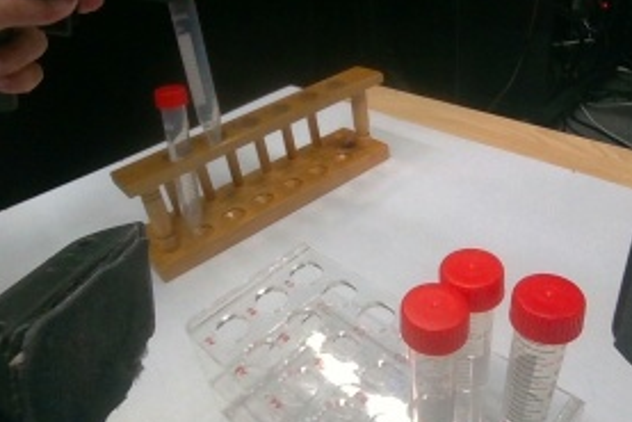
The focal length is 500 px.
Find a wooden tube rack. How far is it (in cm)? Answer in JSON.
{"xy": [263, 192], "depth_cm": 43.5}
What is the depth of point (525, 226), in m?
0.371
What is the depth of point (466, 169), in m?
0.447
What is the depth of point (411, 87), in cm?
177.1
